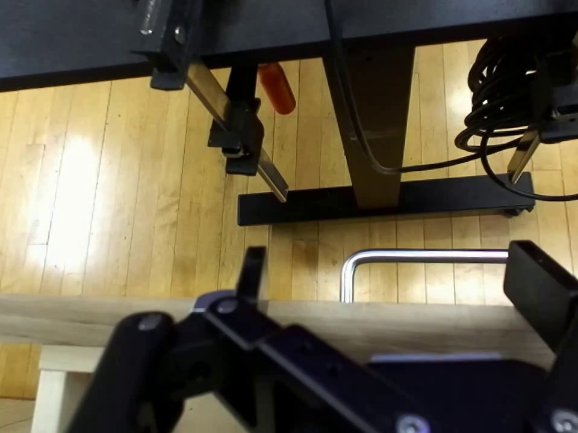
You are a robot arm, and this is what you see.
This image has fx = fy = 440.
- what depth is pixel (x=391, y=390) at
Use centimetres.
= 7.7
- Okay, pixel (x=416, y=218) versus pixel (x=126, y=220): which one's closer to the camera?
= pixel (x=416, y=218)
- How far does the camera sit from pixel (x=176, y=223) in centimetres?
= 102.4
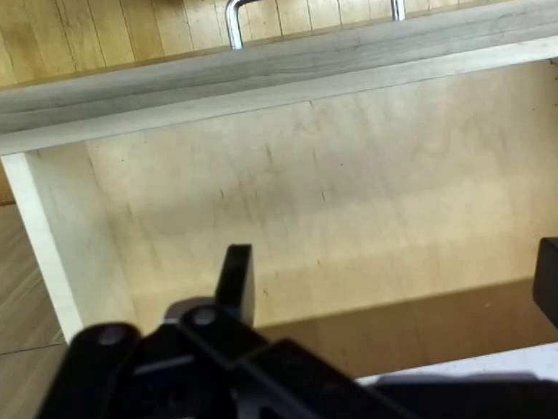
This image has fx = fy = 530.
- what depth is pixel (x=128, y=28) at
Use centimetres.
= 97.6
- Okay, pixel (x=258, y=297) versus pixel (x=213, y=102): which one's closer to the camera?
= pixel (x=213, y=102)
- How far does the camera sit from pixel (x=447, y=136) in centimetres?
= 38.3
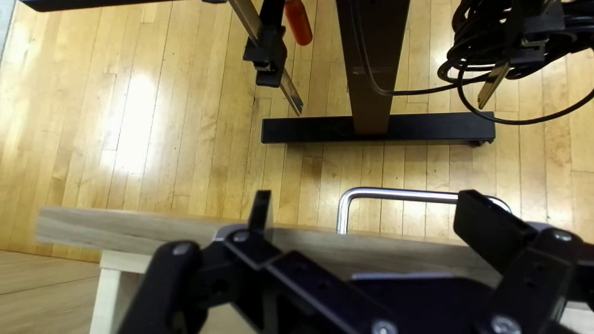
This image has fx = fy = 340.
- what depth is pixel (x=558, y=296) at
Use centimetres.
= 8.1
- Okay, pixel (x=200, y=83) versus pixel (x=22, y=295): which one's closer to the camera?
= pixel (x=22, y=295)
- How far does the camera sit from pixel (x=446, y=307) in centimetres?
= 8.6
